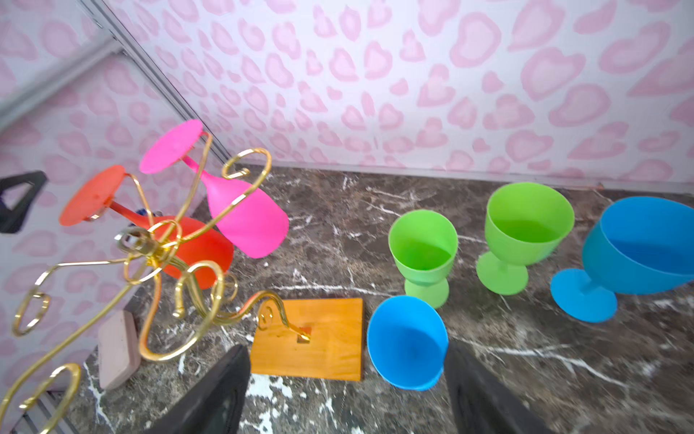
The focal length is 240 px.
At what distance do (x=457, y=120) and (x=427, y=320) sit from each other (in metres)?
0.368

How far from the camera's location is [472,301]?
402 millimetres

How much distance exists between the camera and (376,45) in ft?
1.398

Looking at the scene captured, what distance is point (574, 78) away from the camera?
0.359m

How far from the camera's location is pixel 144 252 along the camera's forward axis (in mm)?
203

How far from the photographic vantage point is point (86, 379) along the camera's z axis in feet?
1.821

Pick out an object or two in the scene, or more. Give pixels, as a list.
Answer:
- blue glass (407,341)

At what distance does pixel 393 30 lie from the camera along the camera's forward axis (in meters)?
0.400

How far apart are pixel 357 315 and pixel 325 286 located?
0.098 m

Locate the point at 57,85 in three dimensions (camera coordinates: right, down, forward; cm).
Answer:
(-61.3, -26.6, 51.8)

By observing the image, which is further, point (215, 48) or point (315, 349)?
point (215, 48)

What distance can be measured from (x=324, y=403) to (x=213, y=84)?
733 mm

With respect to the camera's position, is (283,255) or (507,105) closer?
(507,105)

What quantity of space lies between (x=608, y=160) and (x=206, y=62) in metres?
0.862

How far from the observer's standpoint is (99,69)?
1.940 feet

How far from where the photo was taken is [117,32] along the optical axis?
1.931 feet

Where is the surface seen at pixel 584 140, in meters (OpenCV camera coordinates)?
(0.412, -0.126, 0.417)
